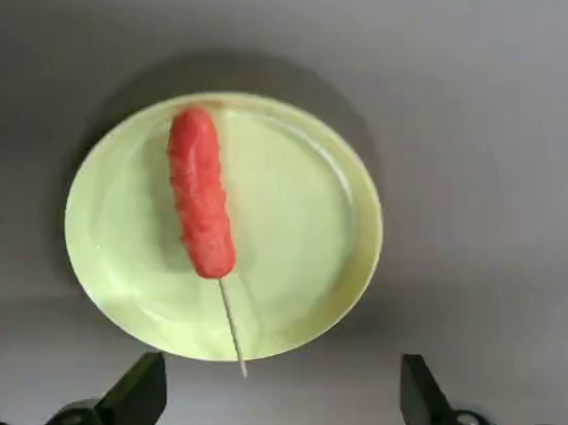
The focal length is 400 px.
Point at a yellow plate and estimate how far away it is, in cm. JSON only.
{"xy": [294, 226], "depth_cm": 26.0}
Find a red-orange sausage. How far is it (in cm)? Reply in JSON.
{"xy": [201, 191], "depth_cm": 21.1}
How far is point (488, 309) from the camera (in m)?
0.325
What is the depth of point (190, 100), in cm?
20.3
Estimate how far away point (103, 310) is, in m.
0.252
